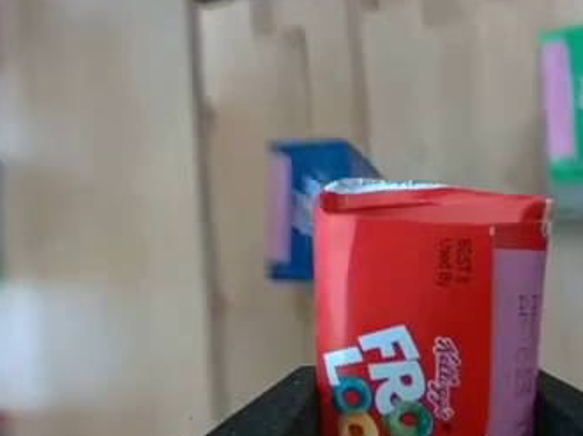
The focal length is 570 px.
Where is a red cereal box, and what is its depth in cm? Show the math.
Position in the image: (430, 249)
Endpoints: (319, 391), (533, 392)
Apparent size = sqrt((533 - 319)^2 + (392 - 391)^2) = 214 px
True size ≈ 3.4 cm
Distance = focal length * true size / apparent size = 570 * 3.4 / 214 = 9.1 cm
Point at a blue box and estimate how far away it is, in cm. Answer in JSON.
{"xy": [313, 163], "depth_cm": 28.3}
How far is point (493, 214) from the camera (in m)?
0.090
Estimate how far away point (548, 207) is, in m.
0.093
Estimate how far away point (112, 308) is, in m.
0.285
